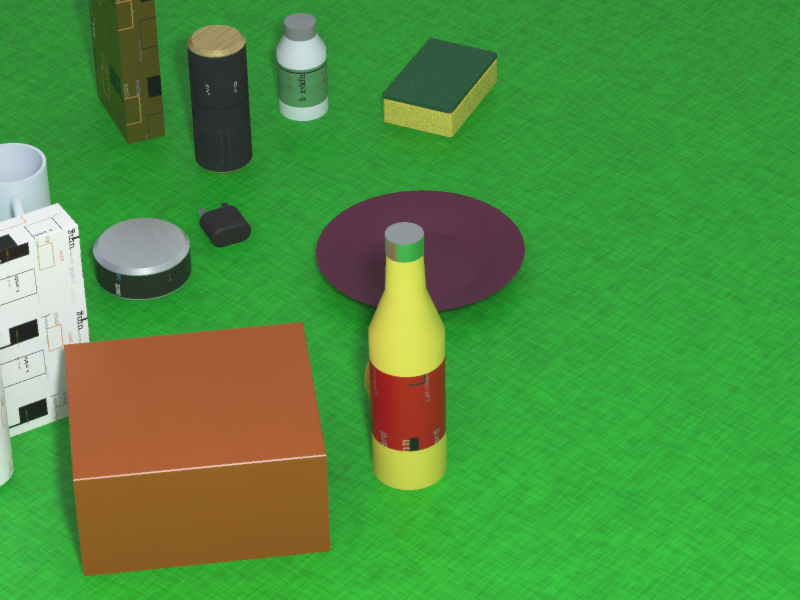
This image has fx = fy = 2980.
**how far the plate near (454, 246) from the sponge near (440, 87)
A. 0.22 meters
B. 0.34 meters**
A.

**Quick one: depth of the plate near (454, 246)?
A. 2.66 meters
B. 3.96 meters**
A.

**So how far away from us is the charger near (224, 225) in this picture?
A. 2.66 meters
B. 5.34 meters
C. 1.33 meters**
A.

